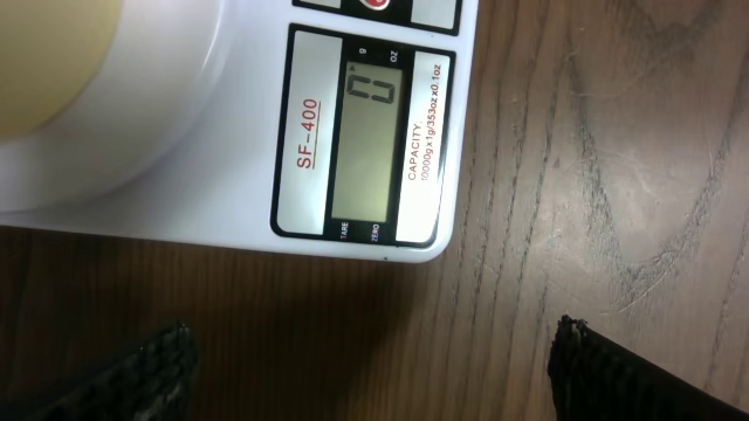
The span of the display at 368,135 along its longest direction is 5.2 cm.
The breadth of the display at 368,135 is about 1.9 cm.
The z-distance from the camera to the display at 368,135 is 12.8 cm.
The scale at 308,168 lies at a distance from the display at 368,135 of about 2.3 cm.
